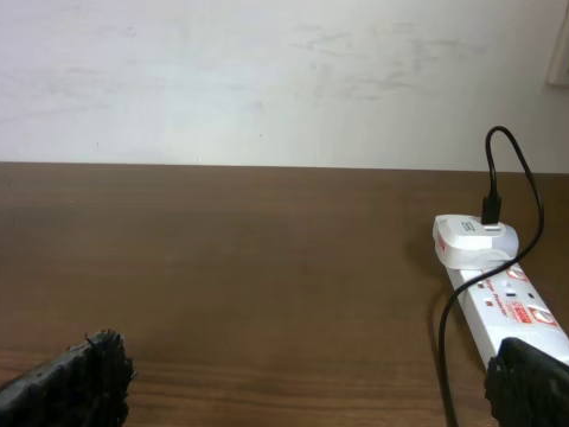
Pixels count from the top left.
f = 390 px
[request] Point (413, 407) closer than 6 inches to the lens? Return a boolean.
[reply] False
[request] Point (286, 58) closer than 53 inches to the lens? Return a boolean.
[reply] True
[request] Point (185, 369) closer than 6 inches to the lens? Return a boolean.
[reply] False
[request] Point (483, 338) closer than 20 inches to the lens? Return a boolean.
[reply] True
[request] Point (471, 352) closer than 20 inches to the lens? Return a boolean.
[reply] True
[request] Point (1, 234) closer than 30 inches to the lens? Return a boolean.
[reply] True
